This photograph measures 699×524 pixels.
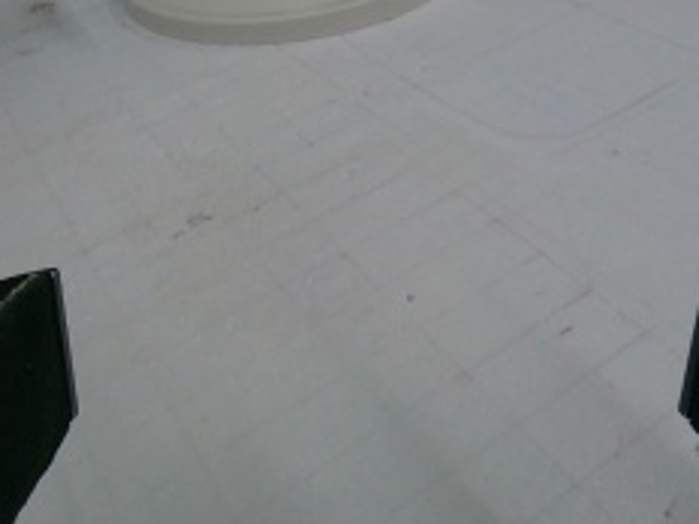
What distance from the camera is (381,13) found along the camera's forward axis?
319mm

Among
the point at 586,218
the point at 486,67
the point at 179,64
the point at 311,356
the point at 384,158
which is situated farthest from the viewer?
the point at 179,64

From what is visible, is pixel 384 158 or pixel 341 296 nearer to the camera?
pixel 341 296

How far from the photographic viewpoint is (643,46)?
286 mm

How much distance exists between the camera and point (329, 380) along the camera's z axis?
18.0 centimetres

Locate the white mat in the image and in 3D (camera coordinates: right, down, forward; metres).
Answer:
(390, 236), at (0.013, -0.008, 0.219)

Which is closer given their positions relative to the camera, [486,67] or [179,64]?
[486,67]

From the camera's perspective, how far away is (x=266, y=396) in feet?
0.583

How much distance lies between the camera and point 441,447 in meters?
0.164

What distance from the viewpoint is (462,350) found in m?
0.185

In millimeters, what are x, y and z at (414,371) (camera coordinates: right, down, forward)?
(17, 30, 181)

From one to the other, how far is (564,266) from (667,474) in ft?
0.224

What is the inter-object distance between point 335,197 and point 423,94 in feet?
0.235

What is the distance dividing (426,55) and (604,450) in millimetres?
196

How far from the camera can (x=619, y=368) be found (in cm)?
17.7

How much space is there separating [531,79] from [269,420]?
0.184 metres

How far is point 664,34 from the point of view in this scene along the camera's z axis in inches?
11.45

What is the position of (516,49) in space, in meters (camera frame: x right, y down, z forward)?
(0.073, -0.093, 0.293)
